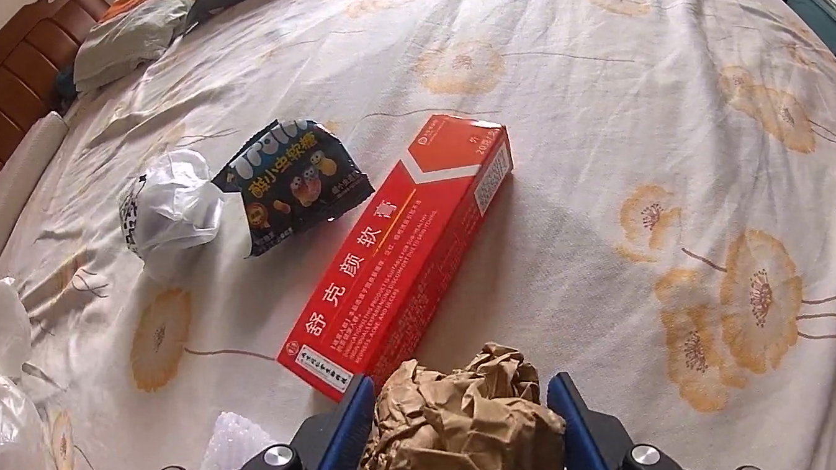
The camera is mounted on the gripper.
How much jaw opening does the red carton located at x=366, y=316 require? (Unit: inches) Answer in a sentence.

The physical width of the red carton located at x=366, y=316 comes out to 2 in.

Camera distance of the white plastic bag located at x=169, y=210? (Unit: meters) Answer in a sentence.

Seen from the camera, the white plastic bag located at x=169, y=210 lies at a depth of 0.18 m.

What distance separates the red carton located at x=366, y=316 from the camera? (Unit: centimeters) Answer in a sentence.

In this image, the depth of the red carton located at x=366, y=316 is roughly 14 cm.

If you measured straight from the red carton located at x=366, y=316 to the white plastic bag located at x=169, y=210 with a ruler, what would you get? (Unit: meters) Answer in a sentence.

The red carton located at x=366, y=316 and the white plastic bag located at x=169, y=210 are 0.15 m apart.

